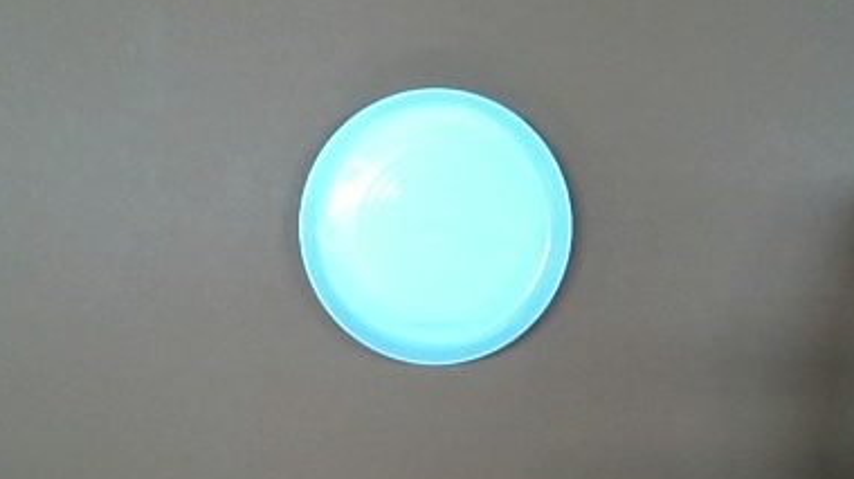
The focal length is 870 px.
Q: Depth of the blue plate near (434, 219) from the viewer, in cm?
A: 60.3 centimeters
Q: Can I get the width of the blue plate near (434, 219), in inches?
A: 7.3 inches
